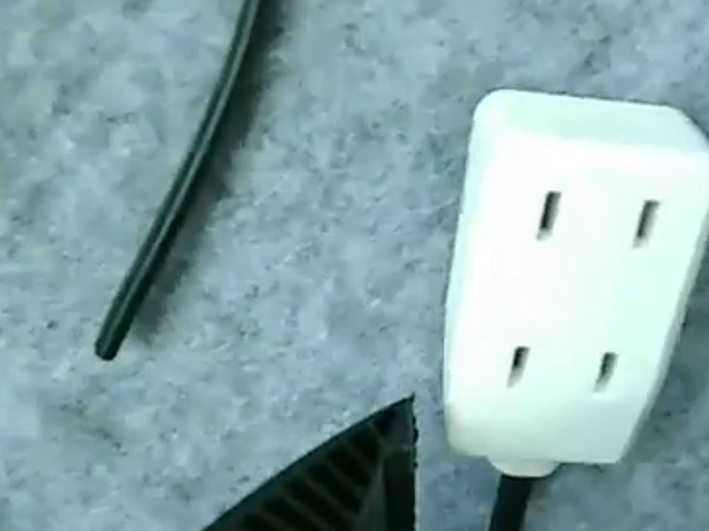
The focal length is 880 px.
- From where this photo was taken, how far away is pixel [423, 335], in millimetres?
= 134
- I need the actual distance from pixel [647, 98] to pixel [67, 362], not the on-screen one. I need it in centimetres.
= 9.3
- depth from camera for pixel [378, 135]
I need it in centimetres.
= 12.1
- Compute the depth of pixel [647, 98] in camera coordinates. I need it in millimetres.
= 117
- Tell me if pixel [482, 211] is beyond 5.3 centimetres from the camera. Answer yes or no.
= Yes
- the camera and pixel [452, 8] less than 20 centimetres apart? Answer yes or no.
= Yes
